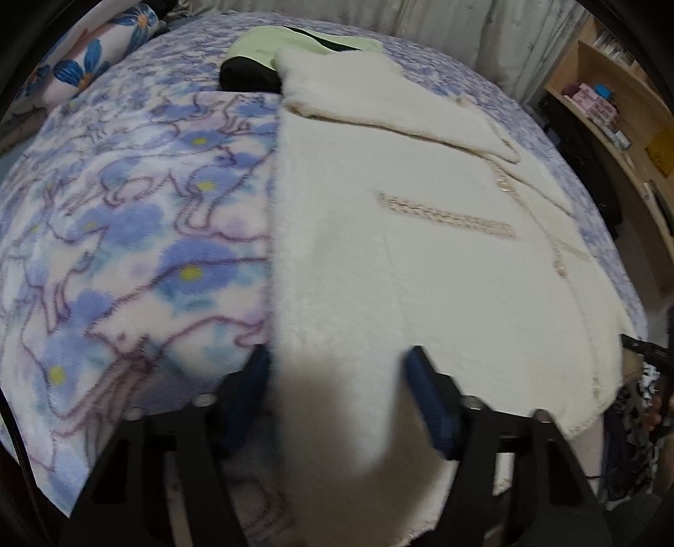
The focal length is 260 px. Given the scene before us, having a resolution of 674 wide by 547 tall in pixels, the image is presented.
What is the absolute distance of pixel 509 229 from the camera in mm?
214

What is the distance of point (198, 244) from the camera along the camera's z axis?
0.457 ft

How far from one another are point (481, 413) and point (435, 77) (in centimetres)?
80.4

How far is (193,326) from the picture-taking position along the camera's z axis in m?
0.11

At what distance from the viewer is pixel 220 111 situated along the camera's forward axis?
217 millimetres

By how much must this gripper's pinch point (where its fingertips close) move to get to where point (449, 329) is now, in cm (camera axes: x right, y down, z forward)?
(6.5, -1.0, 0.6)

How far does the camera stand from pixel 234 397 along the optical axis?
0.245 ft

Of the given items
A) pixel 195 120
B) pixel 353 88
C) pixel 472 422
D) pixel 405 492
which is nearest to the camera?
pixel 472 422

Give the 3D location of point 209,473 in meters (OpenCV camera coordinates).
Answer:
(-0.030, 0.044, 0.044)

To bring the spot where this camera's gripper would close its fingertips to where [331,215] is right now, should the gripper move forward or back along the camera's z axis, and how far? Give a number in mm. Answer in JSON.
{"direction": "forward", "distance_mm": 28}

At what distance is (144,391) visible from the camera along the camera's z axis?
0.292ft

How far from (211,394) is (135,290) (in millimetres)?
82

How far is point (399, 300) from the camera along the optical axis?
13.8 centimetres

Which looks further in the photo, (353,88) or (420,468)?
(353,88)

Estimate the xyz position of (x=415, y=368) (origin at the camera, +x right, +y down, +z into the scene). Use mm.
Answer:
(33, 34, 101)

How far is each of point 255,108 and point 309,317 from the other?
0.851 ft

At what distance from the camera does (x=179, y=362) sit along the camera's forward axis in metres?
0.10

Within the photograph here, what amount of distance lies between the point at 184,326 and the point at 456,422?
4.75 inches

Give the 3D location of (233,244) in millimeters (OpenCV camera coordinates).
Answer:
(-62, -25, 148)

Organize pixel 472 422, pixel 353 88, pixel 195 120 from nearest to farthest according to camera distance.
1. pixel 472 422
2. pixel 195 120
3. pixel 353 88

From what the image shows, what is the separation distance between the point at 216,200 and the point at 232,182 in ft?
0.08

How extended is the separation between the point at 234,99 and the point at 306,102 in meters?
0.10

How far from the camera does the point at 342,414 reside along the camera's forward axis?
0.325 feet

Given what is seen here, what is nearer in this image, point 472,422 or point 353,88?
point 472,422

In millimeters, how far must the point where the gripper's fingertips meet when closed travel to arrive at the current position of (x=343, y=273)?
42

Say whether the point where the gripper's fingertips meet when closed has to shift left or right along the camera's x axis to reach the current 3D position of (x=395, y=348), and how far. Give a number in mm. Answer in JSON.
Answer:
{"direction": "right", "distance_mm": 29}

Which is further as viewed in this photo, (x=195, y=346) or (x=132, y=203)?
(x=132, y=203)
